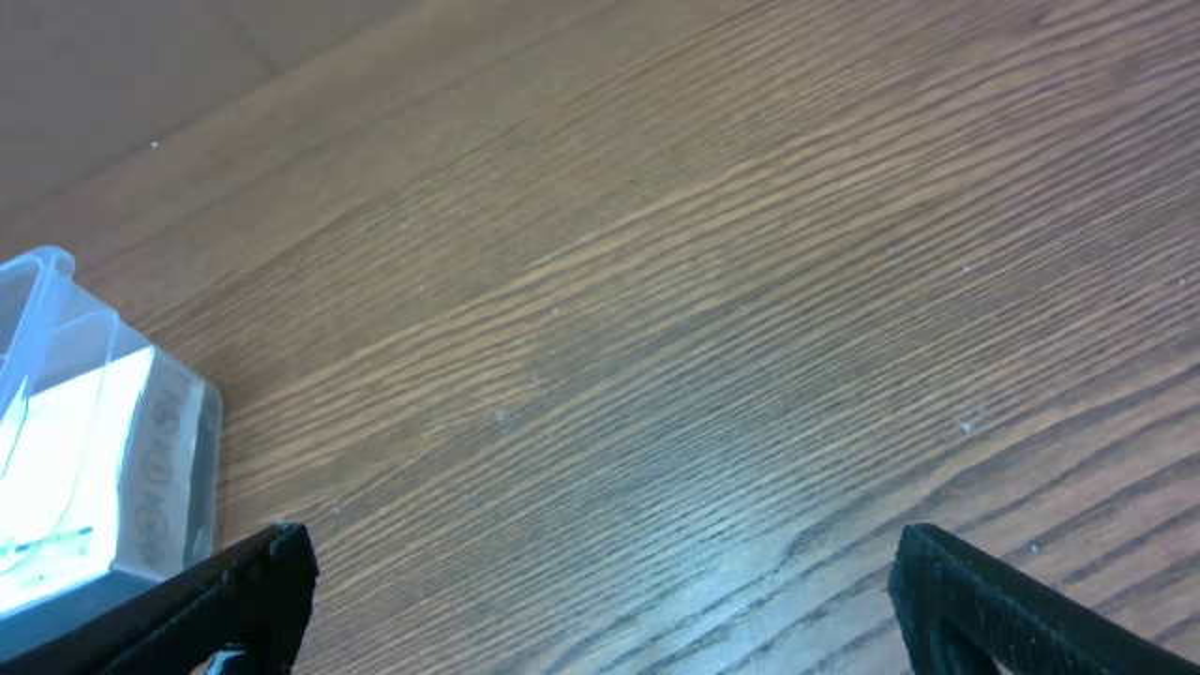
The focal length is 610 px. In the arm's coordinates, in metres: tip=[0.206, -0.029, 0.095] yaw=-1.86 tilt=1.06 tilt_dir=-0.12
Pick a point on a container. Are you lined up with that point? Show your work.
Container: pixel (109, 422)
Going straight down, the gripper lands at: (700, 652)
Gap right in the picture ≈ -0.241 m
Gap up in the picture ≈ 0.090 m
Picture right, in the arm's axes = (cos(yaw), sin(yaw)) = (cos(-1.86), sin(-1.86)) = (-0.285, -0.958)
Picture up, in the arm's axes = (-sin(yaw), cos(yaw)) = (0.958, -0.285)
Move = gap right × picture right + gap up × picture up = -0.241 × (-0.285, -0.958) + 0.090 × (0.958, -0.285) = (0.155, 0.205) m
New position = tip + move = (0.206, -0.029) + (0.155, 0.205) = (0.361, 0.176) m
Distance to move = √(0.155² + 0.205²) = 0.257 m
Lined up (within 0.02 m)? 0.257 ≥ 0.02, so no
